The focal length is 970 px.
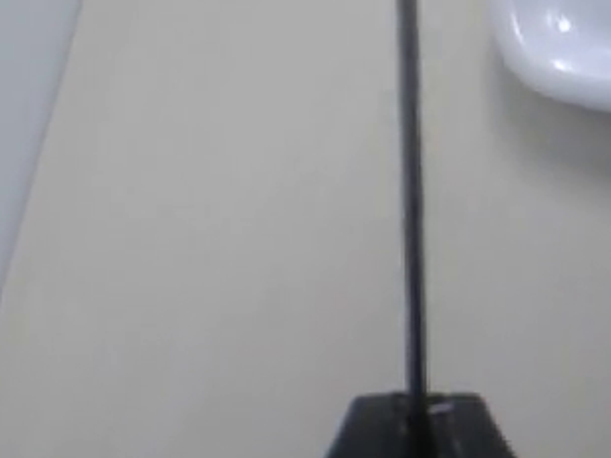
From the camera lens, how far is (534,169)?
234mm

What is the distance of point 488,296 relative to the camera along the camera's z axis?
23.9 cm

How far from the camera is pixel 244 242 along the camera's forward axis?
310mm

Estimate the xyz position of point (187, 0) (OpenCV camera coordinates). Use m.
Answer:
(-0.042, -0.081, 0.353)

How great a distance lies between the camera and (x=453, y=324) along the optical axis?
24.6 centimetres

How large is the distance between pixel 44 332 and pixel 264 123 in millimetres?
135

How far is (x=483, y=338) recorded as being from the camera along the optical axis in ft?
0.78

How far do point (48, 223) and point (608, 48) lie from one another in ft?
0.82

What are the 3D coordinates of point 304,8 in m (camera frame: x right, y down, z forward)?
(0.000, -0.069, 0.306)

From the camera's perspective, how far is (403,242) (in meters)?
0.26

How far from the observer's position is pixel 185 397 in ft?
1.05

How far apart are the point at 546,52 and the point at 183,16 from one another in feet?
0.53

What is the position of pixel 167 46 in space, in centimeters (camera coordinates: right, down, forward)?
(-4.9, -6.6, 35.7)

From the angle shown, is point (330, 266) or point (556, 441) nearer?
point (556, 441)

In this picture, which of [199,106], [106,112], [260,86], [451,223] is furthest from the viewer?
[106,112]

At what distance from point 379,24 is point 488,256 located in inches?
3.18

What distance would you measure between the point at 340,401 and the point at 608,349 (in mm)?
84

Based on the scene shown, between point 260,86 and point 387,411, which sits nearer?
point 387,411

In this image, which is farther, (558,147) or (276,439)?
(276,439)

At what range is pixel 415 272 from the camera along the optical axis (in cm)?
25.8

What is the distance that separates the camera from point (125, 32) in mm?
378

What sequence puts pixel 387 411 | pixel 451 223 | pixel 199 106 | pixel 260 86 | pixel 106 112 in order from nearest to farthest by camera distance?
1. pixel 387 411
2. pixel 451 223
3. pixel 260 86
4. pixel 199 106
5. pixel 106 112

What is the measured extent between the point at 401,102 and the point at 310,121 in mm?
36
